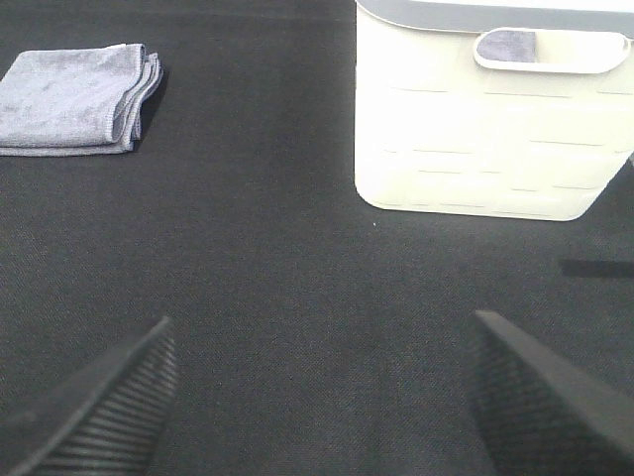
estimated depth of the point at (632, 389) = 13.9 inches.
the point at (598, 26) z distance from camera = 11.6 inches.
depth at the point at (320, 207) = 18.4 inches.
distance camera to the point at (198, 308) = 15.6 inches.
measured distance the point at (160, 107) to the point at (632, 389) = 20.3 inches.
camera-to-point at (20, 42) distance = 25.7 inches.
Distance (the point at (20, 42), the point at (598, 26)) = 26.4 inches.
